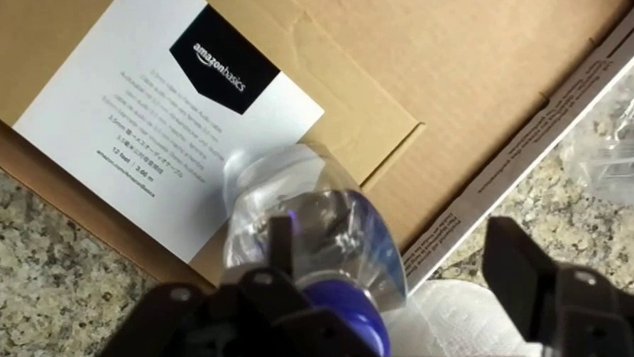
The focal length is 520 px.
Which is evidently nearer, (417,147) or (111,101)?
(111,101)

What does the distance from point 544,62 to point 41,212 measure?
1.113 ft

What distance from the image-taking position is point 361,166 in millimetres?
318

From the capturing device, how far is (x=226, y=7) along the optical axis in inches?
11.44

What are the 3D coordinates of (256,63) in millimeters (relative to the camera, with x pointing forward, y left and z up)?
(299, 35, 65)

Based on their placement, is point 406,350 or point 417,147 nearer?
point 406,350

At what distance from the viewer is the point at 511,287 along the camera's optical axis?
0.152 metres

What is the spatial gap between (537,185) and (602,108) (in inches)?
2.53

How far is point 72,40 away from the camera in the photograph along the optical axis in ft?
0.934

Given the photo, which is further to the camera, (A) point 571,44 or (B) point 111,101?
(A) point 571,44

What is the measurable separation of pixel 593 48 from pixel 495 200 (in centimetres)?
12.1

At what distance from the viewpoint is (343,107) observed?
30.9cm

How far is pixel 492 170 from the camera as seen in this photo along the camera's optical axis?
34.2cm

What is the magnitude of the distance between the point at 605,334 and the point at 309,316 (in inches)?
2.15

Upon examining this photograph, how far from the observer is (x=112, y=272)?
0.346 m

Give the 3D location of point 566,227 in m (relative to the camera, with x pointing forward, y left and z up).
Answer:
(0.373, -0.176, -0.035)

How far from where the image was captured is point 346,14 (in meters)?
0.323

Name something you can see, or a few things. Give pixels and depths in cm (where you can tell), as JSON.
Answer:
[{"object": "blue-capped bottle", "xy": [331, 225]}, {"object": "cardboard tray", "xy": [458, 33], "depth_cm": 33.3}]
